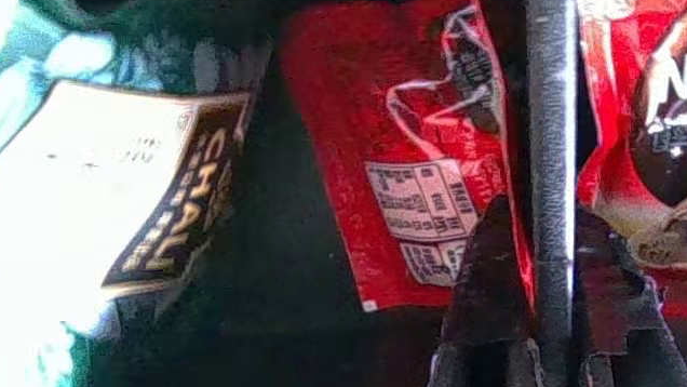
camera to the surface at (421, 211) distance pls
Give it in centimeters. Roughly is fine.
17 centimeters.
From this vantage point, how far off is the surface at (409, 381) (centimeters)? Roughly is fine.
16 centimeters.
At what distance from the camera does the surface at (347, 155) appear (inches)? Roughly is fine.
7 inches.
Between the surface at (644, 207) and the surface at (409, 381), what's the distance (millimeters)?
69 millimeters.
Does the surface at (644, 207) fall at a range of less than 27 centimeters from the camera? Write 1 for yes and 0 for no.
1
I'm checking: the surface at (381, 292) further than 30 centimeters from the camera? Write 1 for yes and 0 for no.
0
